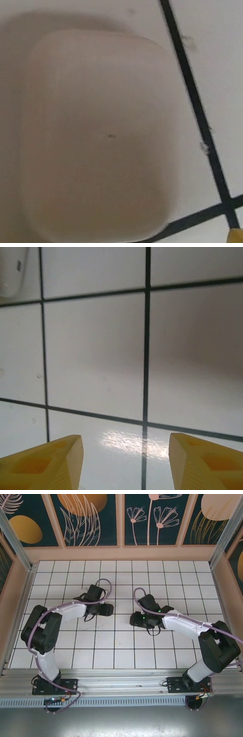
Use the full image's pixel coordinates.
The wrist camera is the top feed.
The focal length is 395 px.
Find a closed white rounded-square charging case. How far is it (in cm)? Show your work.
Location: (97, 137)
Endpoints: (20, 137), (177, 137)
Size in the image = 177 − 20 = 157 px
True size ≈ 4.4 cm
Depth = focal length × true size / size in the image = 395 × 4.4 / 157 = 11.1 cm
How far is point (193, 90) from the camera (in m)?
0.132
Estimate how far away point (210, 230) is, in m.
0.129
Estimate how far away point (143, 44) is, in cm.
11.4
